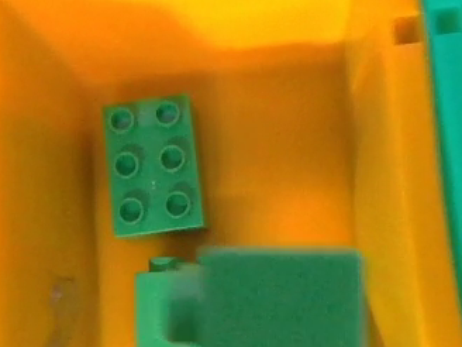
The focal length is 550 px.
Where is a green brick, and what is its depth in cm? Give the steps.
Position in the image: (152, 154)
Edges: (145, 100), (159, 232)
Apparent size = √((159 - 145)² + (232 - 100)²) = 133 px
Physical size ≈ 4.7 cm
Depth = focal length × physical size / apparent size = 550 × 4.7 / 133 = 19.4 cm
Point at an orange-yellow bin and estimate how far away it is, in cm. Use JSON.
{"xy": [283, 20], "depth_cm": 17.4}
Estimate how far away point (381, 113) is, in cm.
14.3
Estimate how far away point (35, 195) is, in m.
0.16
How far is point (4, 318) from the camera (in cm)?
13.9
